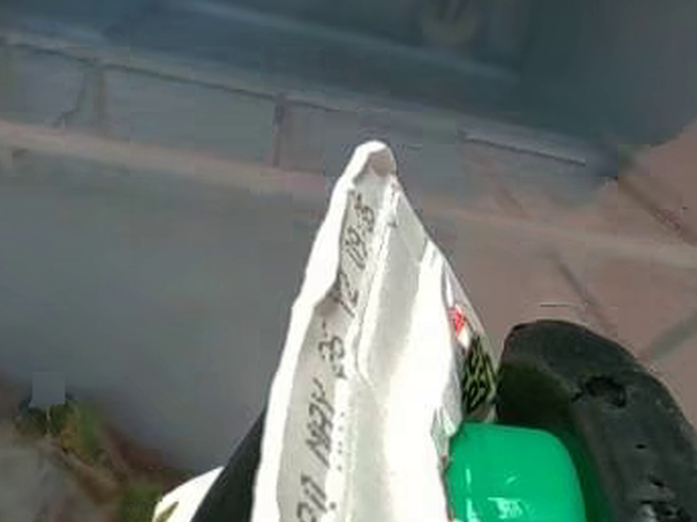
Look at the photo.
[request] By how much does the camera's distance to the surface at column 336, row 122 exceed its distance to the surface at column 482, row 427? (Unit: cm) No need to be exact. Tell me briefly.
[reply] Looks like 19cm.
[request] What's nearer the camera in this picture, the surface at column 31, row 39 or the surface at column 549, row 234? Tell me briefly.
[reply] Closer: the surface at column 549, row 234
[request] Estimate the distance between the camera and the surface at column 456, row 143. (Unit: cm) No need to be exact. Tell me briefly.
[reply] Approximately 27cm.
[request] Work out how far the surface at column 41, row 476 is from the camera's viewpoint. (Unit: cm) No need to be exact. Answer in a sentence.
[reply] Its depth is about 26cm.
[request] What's the z-distance of the surface at column 72, row 510 from the camera? (Unit: cm) No need to be exact. Answer in a sentence.
[reply] That's 26cm.
